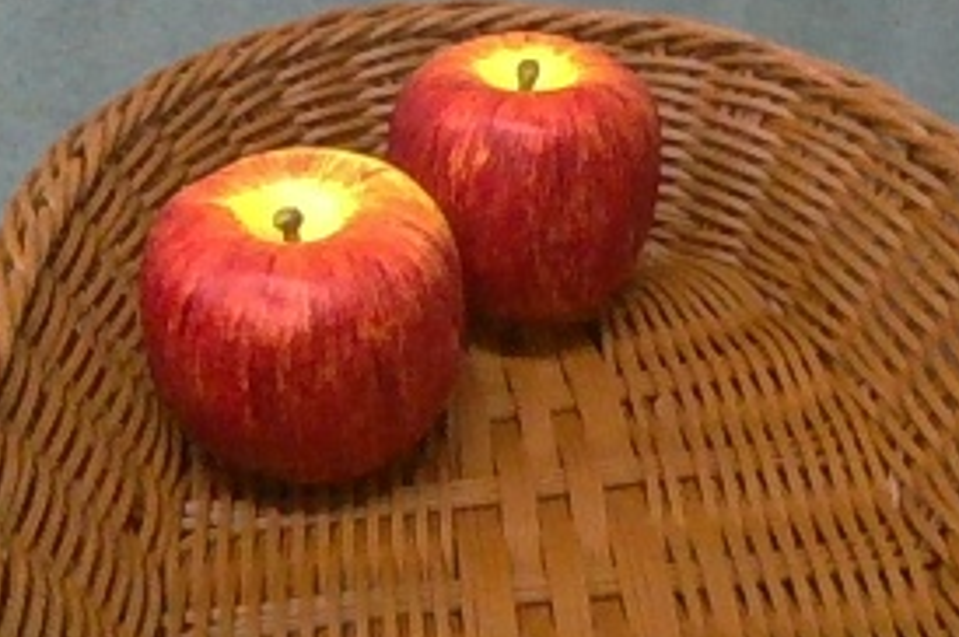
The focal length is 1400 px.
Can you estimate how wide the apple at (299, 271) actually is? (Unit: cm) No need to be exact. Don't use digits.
Seven centimetres
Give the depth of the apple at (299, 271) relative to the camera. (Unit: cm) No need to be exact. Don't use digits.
Twenty-eight centimetres
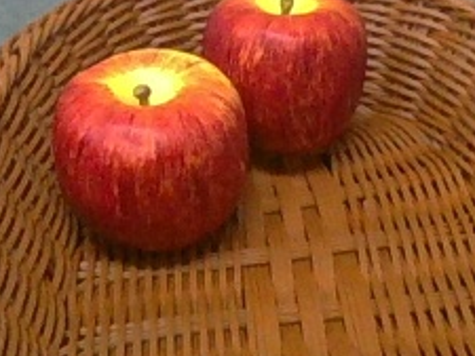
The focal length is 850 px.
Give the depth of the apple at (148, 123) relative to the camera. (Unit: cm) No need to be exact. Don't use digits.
Twenty-eight centimetres
